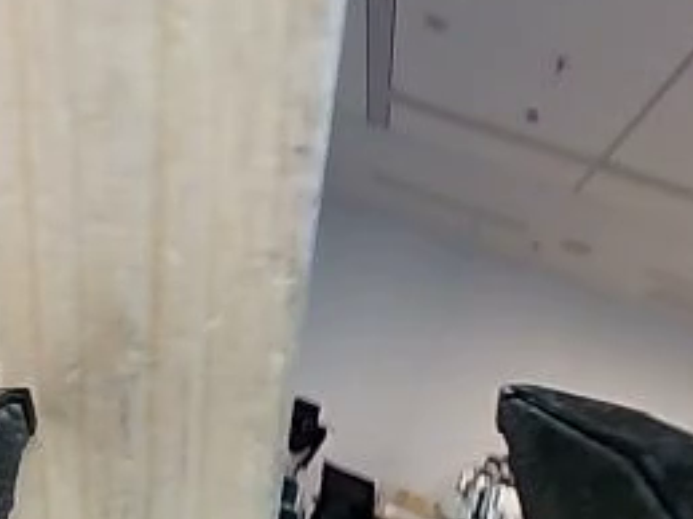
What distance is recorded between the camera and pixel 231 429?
99 mm

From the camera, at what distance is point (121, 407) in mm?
96

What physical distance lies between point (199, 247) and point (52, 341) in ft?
0.071

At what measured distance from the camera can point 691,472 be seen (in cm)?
6.9

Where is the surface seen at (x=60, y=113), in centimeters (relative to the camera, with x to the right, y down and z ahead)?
(-3.1, -1.6, 8.7)

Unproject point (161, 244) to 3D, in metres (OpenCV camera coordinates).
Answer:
(-0.021, -0.002, 0.091)

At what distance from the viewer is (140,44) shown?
85 millimetres

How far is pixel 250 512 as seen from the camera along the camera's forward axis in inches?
4.06

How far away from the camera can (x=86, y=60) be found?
0.280 ft

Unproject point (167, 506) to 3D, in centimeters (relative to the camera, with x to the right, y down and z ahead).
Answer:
(-2.3, 3.2, 10.1)

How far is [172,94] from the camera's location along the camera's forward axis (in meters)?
0.087

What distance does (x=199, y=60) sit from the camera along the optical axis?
86mm

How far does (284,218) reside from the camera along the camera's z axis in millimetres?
92
